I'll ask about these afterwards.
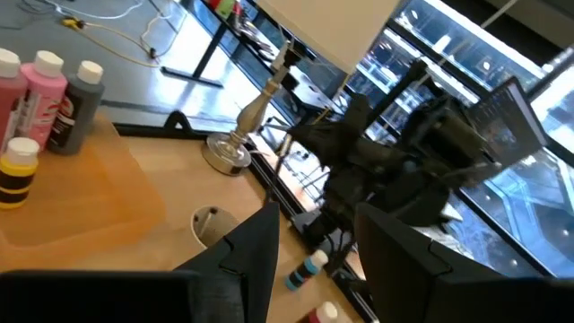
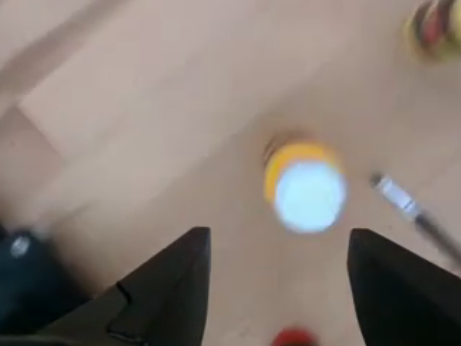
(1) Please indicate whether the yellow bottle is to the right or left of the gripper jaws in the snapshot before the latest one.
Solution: left
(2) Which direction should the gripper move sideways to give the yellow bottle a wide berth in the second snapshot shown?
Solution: left
